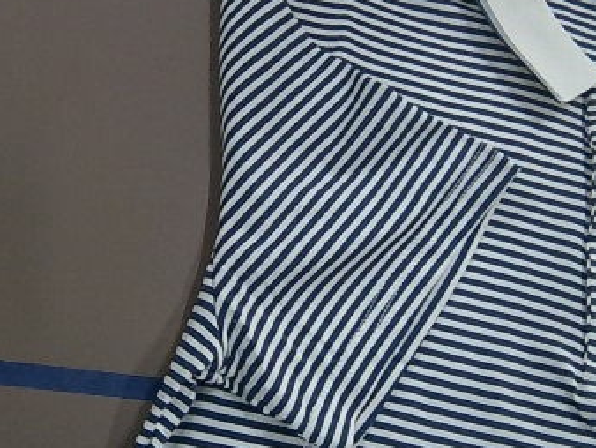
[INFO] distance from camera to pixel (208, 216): 372 mm
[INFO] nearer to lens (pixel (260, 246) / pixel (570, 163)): Pixel (260, 246)
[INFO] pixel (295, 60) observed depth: 400 mm
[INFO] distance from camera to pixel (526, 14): 440 mm
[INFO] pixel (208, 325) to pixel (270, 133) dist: 97 mm
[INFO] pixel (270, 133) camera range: 386 mm
